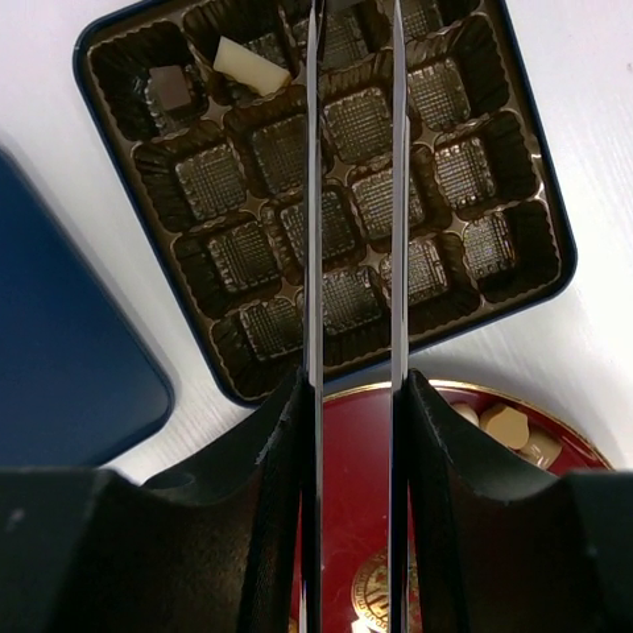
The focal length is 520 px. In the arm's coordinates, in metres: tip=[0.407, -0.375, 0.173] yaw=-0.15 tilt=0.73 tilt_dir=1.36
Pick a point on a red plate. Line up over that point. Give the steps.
Red plate: at (355, 603)
Spot straight below the gripper: (340, 313)
Gap right in the picture ≈ 0.010 m
Gap up in the picture ≈ -0.192 m
Picture right, in the arm's axes = (cos(yaw), sin(yaw)) = (cos(-0.15), sin(-0.15)) = (0.989, -0.149)
Picture up, in the arm's axes = (-sin(yaw), cos(yaw)) = (0.149, 0.989)
Move = gap right * picture right + gap up * picture up = 0.010 * (0.989, -0.149) + (-0.192) * (0.149, 0.989) = (-0.019, -0.191) m
New position = tip + move = (0.407, -0.375) + (-0.019, -0.191) = (0.388, -0.566) m
Distance to move = sqrt((-0.019)^2 + (-0.191)^2) = 0.192 m
Lined up before the move (within 0.02 m)? 0.192 >= 0.02, so no
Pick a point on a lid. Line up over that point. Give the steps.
Lid: at (53, 383)
Spot straight below the gripper: (340, 313)
Gap right in the picture ≈ -0.167 m
Gap up in the picture ≈ -0.040 m
Picture right, in the arm's axes = (cos(yaw), sin(yaw)) = (cos(-0.15), sin(-0.15)) = (0.989, -0.149)
Picture up, in the arm's axes = (-sin(yaw), cos(yaw)) = (0.149, 0.989)
Move = gap right * picture right + gap up * picture up = -0.167 * (0.989, -0.149) + (-0.040) * (0.149, 0.989) = (-0.171, -0.015) m
New position = tip + move = (0.407, -0.375) + (-0.171, -0.015) = (0.236, -0.390) m
Distance to move = sqrt((-0.171)^2 + (-0.015)^2) = 0.172 m
Lined up before the move (within 0.02 m)? 0.172 >= 0.02, so no
